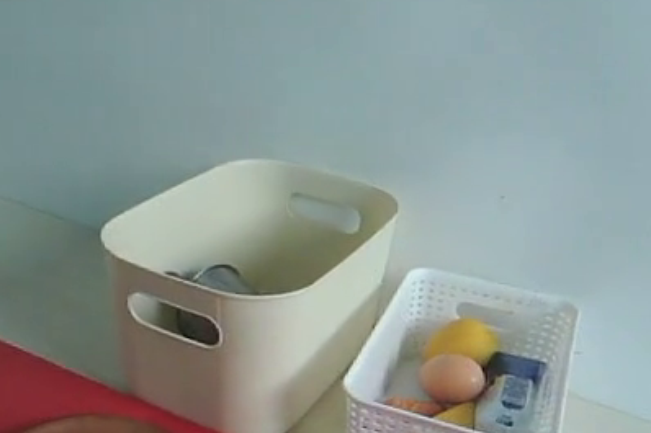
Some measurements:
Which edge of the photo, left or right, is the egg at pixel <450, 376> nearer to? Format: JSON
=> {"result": "right"}
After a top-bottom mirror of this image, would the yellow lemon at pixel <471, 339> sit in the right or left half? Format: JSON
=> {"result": "right"}
